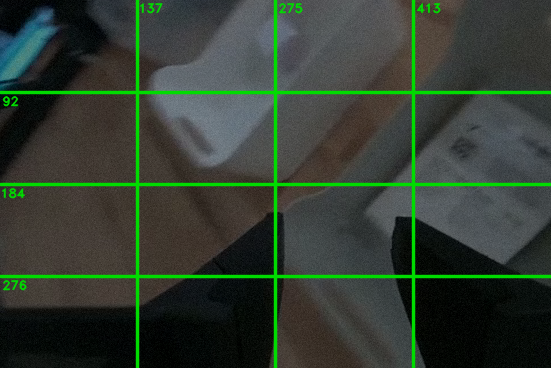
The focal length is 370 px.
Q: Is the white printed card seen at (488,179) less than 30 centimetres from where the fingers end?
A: Yes.
